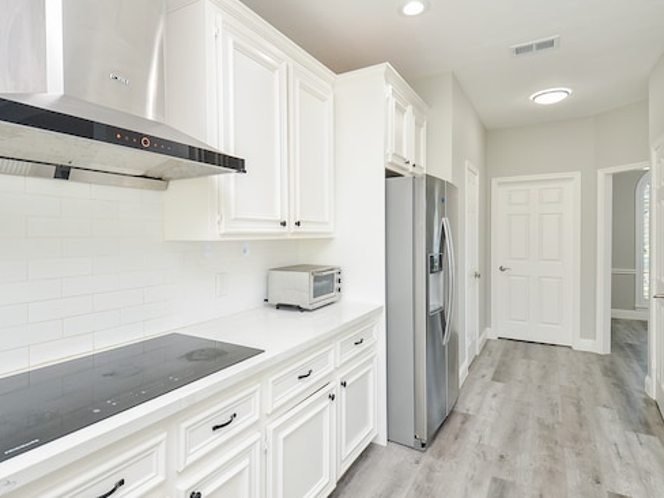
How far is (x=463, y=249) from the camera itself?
4.02 meters

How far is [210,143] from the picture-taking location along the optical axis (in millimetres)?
1750

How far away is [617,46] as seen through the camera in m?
3.31

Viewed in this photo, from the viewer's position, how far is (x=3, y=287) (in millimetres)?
1319

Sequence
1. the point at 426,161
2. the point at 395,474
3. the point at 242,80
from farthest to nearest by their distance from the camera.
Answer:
the point at 426,161 > the point at 395,474 > the point at 242,80

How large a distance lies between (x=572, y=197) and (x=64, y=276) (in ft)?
17.5

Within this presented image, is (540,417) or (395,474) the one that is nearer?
(395,474)

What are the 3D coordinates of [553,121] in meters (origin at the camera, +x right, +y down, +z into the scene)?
(2.66, -1.54, 5.22)

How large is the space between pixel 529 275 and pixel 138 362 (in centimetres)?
506

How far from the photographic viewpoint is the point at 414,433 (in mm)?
2674

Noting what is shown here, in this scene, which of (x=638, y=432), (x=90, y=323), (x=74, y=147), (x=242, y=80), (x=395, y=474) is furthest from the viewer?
(x=638, y=432)

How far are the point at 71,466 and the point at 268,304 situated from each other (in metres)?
1.68

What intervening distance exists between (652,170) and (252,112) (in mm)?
3341

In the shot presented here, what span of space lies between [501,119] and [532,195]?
1.04m

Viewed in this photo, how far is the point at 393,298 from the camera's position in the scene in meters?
2.73

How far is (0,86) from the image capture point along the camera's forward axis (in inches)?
48.9

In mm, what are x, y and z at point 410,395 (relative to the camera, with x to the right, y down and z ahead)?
(495, 940, 2676)

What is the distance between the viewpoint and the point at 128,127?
4.32 feet

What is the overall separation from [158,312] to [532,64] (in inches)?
138

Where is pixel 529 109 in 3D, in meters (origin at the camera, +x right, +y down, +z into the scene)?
(2.18, -1.54, 4.77)

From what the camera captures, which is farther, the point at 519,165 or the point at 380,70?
the point at 519,165

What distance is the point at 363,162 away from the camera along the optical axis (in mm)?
2758

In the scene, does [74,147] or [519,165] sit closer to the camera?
[74,147]
